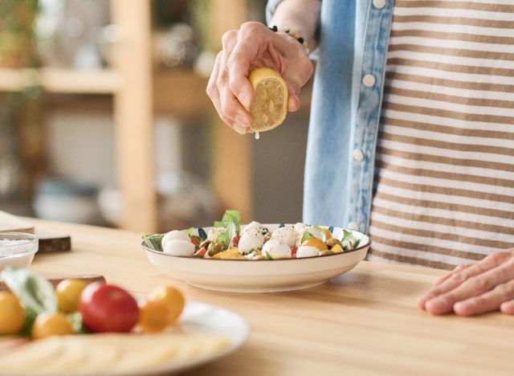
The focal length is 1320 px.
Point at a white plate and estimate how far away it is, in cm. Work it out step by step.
Pixel: (259, 268)
Edge pixels: (150, 262), (364, 257)
Span in pixels = sqrt((364 - 150)^2 + (262 - 257)^2) = 214 px
Real span ≈ 18.7 cm
Distance = focal length * real span / span in pixels = 1320 * 18.7 / 214 = 115.3 cm
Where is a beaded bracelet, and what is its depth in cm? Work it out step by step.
Pixel: (292, 34)
Edge pixels: (272, 26), (307, 45)
Span in pixels = sqrt((307 - 272)^2 + (45 - 26)^2) = 40 px
Real span ≈ 4.5 cm
Distance = focal length * real span / span in pixels = 1320 * 4.5 / 40 = 148.5 cm
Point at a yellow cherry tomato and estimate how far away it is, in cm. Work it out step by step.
Pixel: (50, 325)
Edge pixels: (32, 327), (70, 324)
Span in pixels = sqrt((70 - 32)^2 + (327 - 324)^2) = 38 px
Real span ≈ 2.8 cm
Distance = focal length * real span / span in pixels = 1320 * 2.8 / 38 = 97.3 cm
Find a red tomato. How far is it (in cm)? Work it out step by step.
Pixel: (108, 308)
Edge pixels: (80, 298), (137, 319)
Span in pixels = sqrt((137 - 80)^2 + (319 - 298)^2) = 61 px
Real span ≈ 4.5 cm
Distance = focal length * real span / span in pixels = 1320 * 4.5 / 61 = 97.4 cm
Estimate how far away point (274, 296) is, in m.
1.176
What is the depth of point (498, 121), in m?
1.429
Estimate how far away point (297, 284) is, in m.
1.184
